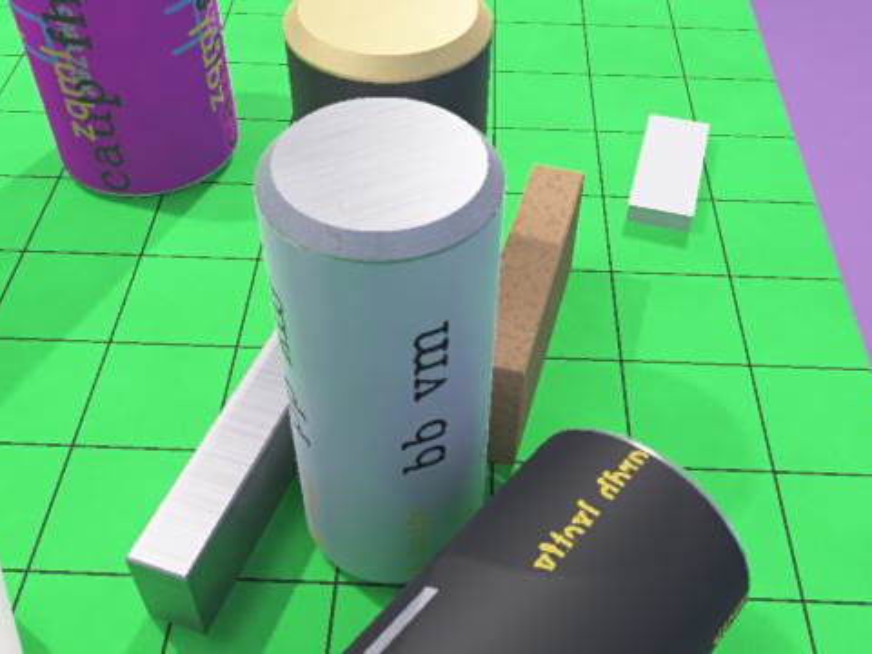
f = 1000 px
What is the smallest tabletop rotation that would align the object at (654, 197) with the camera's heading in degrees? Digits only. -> 16
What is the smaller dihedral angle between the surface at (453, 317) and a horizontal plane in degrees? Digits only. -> 90
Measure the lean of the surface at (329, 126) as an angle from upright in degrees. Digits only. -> 90
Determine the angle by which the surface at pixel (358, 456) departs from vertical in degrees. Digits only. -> 0
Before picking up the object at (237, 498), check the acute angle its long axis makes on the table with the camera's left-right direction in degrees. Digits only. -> 70
